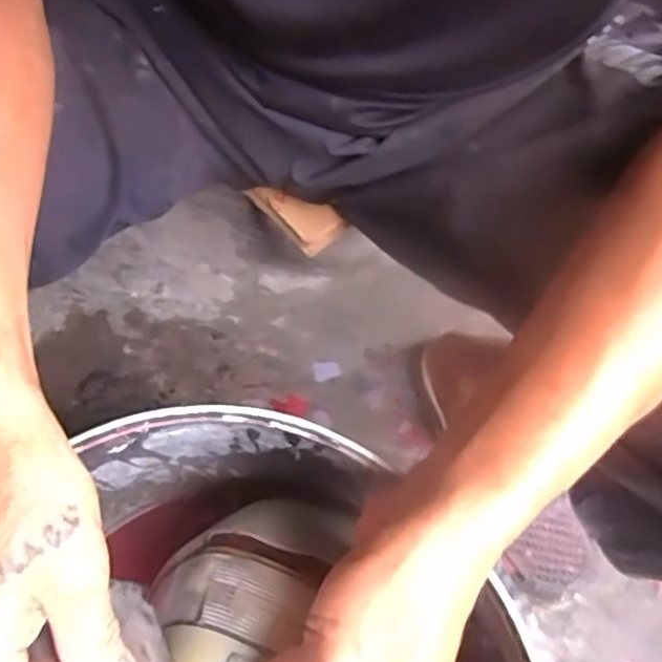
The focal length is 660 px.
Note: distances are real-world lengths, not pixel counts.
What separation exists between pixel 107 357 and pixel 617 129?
54.3cm

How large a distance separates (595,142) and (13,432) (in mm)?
338

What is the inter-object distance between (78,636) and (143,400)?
0.456 m

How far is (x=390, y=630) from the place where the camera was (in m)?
0.259

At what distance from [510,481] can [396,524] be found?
1.89 inches

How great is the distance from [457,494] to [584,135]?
23.0 centimetres

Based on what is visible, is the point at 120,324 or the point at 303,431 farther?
the point at 120,324

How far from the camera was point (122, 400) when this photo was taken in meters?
0.686

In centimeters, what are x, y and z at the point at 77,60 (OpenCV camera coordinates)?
(-15.9, -16.7, 38.4)

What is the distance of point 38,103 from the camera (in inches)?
12.25

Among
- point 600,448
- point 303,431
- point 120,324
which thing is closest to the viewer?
point 600,448

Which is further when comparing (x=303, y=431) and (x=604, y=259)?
(x=303, y=431)

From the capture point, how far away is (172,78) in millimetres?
418

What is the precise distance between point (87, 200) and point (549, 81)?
0.989ft

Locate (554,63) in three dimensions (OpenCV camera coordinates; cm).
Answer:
(12.9, -16.2, 41.3)

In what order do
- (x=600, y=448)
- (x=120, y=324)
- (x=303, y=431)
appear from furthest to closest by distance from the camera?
(x=120, y=324), (x=303, y=431), (x=600, y=448)

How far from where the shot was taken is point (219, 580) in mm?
335

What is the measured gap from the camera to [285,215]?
0.538 meters

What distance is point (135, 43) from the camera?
410 mm

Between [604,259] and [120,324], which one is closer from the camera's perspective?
[604,259]

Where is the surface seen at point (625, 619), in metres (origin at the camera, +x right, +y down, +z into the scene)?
(0.266, 0.267, 0.677)

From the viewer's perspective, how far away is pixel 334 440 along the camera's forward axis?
1.115ft

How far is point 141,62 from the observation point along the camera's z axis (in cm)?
40.5
